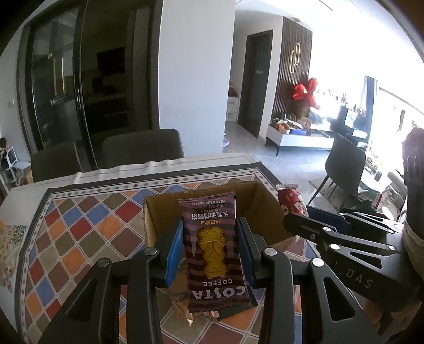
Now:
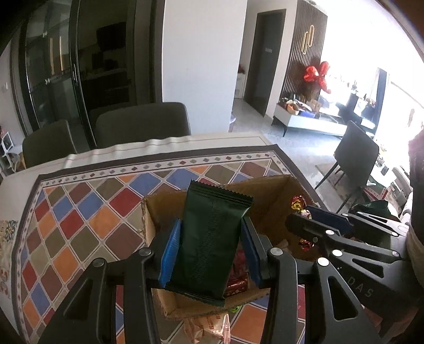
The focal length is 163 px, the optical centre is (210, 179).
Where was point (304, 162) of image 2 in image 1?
[297, 179]
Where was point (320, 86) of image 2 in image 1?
[309, 103]
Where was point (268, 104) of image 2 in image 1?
[261, 126]
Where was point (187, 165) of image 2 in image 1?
[180, 182]
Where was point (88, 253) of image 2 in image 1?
[95, 251]
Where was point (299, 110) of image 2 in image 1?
[290, 129]
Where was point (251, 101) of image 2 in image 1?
[244, 124]
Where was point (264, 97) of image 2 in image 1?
[257, 119]
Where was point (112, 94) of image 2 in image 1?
[112, 119]
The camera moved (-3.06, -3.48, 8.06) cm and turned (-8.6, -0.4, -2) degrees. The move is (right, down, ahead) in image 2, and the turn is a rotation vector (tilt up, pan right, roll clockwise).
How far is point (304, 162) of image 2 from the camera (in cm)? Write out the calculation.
In image 1: (297, 179)
Lens distortion: too large to triangulate
Depth ≈ 181.1 cm
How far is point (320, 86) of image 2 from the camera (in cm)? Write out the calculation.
In image 1: (309, 103)
Lens distortion: too large to triangulate
Depth ≈ 178.8 cm
